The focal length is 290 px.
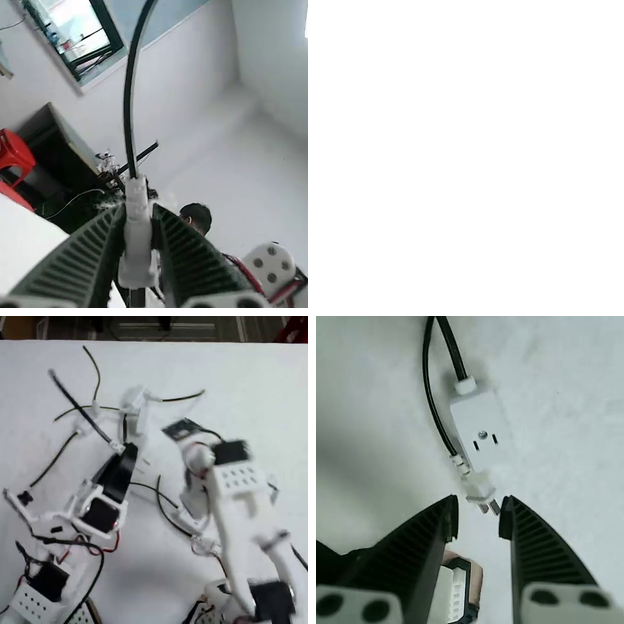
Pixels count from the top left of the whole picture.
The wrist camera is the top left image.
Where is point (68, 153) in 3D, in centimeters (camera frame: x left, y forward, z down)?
(67.6, 229.7, -0.3)

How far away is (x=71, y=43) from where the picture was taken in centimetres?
206.5

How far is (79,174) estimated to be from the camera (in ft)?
7.83

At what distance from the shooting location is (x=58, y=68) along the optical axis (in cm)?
202.2

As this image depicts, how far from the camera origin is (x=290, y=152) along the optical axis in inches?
108.72

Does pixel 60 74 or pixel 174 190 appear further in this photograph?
pixel 174 190

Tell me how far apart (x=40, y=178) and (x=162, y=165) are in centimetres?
120.9

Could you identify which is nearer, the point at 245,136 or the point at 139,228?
the point at 139,228

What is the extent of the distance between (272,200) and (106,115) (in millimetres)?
1625

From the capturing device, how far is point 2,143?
1826 millimetres

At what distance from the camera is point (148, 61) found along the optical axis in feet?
7.85

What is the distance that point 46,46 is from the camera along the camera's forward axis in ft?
6.28

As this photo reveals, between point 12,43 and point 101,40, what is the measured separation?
63.0 cm

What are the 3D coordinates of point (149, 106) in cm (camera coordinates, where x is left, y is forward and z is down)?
(3.8, 264.7, -43.7)

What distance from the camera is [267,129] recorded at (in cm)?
294.4

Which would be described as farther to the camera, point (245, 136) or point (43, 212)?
point (245, 136)

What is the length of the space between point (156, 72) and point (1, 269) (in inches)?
90.27

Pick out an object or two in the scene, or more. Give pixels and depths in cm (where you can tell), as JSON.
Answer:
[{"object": "dark-framed window", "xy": [77, 35]}, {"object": "dark cabinet", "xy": [64, 161], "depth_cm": 231.9}, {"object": "plug", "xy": [139, 257], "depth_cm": 11.5}]
